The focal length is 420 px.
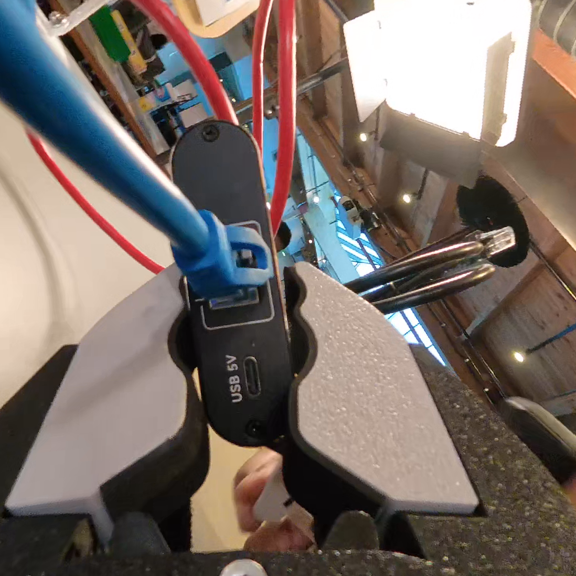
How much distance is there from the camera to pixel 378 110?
90.9 cm

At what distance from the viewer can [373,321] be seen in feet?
0.34

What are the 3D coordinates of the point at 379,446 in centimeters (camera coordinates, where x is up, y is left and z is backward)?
(-2.7, -1.5, -7.2)

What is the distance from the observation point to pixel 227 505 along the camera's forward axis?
1.015ft

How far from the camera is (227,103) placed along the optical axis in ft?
0.43

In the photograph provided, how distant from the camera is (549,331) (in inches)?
189.75

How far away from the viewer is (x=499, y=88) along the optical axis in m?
0.61

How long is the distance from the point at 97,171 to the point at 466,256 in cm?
86.5

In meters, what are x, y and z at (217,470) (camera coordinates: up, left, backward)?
(-0.145, 0.058, -0.324)

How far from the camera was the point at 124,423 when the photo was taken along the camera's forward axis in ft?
0.23

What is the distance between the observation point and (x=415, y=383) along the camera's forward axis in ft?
0.28

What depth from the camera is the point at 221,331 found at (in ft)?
0.32

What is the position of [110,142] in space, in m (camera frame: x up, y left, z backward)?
(0.017, 0.021, -0.048)
